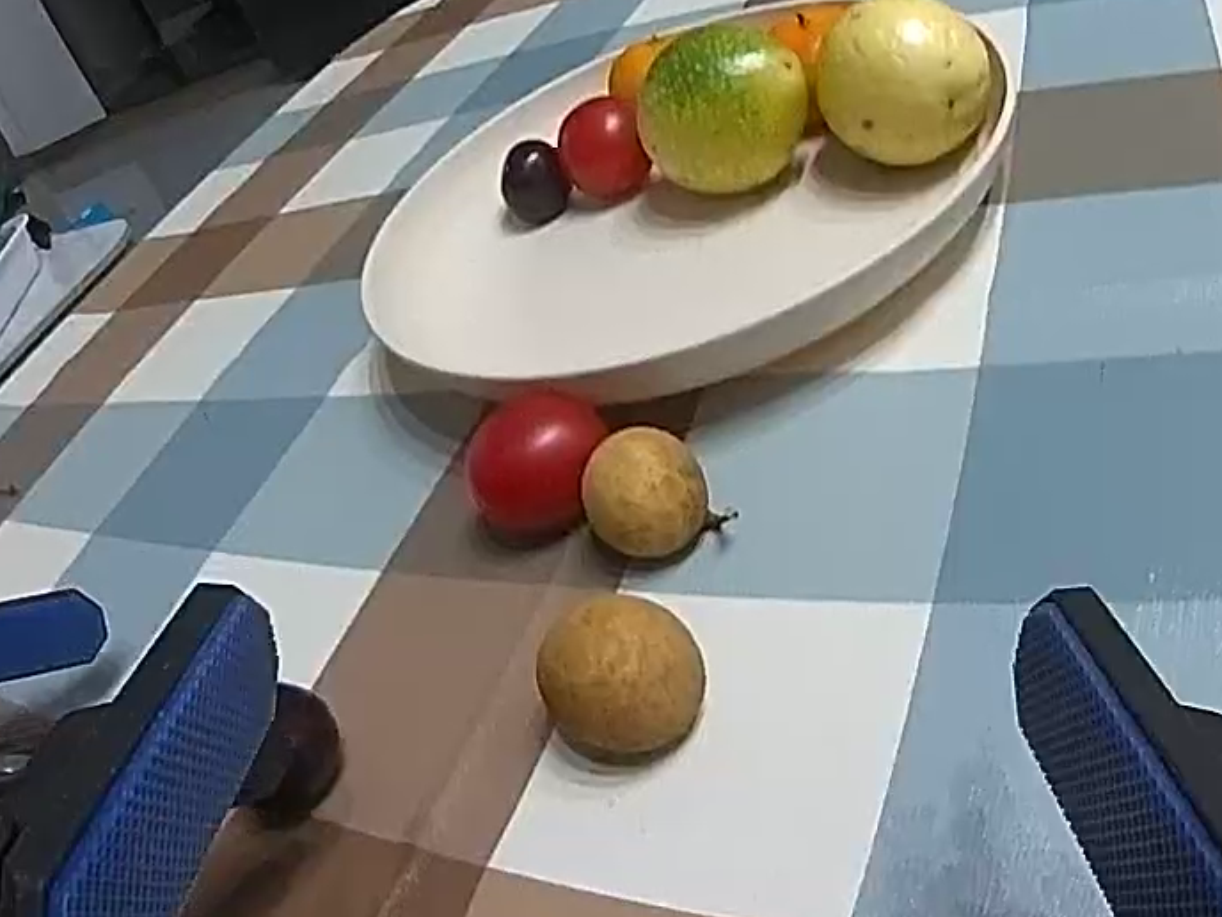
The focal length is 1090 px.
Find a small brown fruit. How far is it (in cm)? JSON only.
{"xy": [645, 489], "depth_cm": 19.1}
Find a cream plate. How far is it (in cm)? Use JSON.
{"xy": [491, 317], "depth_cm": 29.4}
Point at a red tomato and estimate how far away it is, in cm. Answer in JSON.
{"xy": [535, 459], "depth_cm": 20.7}
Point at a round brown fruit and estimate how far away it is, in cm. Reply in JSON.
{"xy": [618, 676], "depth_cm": 15.5}
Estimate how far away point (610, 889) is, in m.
0.149
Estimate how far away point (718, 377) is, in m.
0.221
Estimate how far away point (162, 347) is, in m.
0.385
